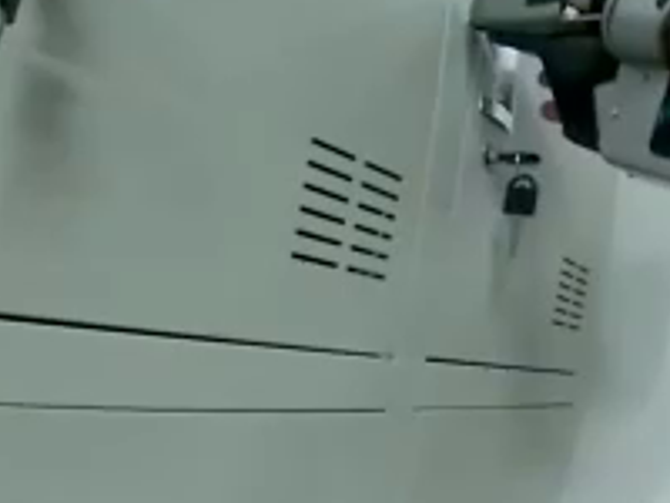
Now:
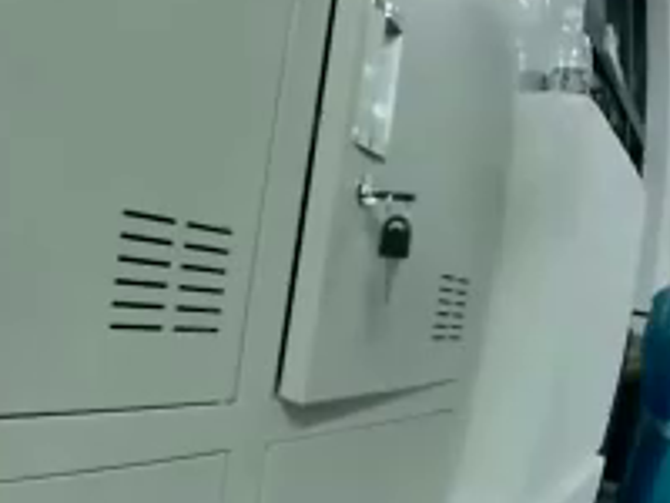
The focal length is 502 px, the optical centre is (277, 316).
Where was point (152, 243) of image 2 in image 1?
[334, 175]
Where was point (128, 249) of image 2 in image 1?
[313, 178]
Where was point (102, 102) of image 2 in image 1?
[295, 31]
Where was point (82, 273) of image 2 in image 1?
[268, 194]
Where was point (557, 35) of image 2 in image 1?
hidden
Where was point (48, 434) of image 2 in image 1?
[222, 362]
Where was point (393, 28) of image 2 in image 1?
hidden
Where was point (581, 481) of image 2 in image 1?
out of view
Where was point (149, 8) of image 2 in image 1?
out of view
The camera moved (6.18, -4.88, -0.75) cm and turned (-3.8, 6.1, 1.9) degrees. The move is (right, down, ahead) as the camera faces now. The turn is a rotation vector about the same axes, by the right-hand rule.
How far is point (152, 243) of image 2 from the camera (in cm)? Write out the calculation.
In image 1: (334, 175)
Lens distortion: small
Without the rotation = (334, 175) rotated by (3.8, -6.1, -1.9) degrees = (276, 138)
Disparity in x = 276 - 152 = 124 px
Pixels from centre = 276 - 277 = -1 px
Depth = (focal length * move right - pixels from centre * move ahead) / disparity = (502 * 6.18 - (-1) * (-0.75)) / 124 = (3102.36 - 0.75) / 124 = 3101.61 / 124 = 25.0 cm
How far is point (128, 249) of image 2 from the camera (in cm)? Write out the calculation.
In image 1: (313, 178)
Lens distortion: small
Without the rotation = (313, 178) rotated by (3.8, -6.1, -1.9) degrees = (254, 141)
Disparity in x = 254 - 128 = 126 px
Pixels from centre = 254 - 277 = -23 px
Depth = (focal length * move right - pixels from centre * move ahead) / disparity = (502 * 6.18 - (-23) * (-0.75)) / 126 = (3102.36 - 17.25) / 126 = 3085.11 / 126 = 24.5 cm
